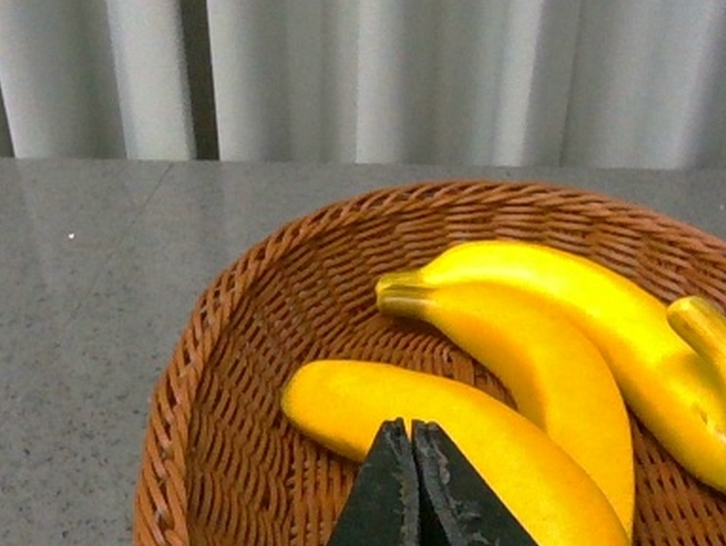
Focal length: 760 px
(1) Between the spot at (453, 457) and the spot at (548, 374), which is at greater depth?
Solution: spot at (548, 374)
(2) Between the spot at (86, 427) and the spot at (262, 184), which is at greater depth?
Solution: spot at (262, 184)
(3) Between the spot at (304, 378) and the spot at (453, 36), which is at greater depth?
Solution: spot at (453, 36)
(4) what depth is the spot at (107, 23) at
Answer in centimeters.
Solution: 60.1
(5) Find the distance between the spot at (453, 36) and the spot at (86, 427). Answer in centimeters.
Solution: 41.8
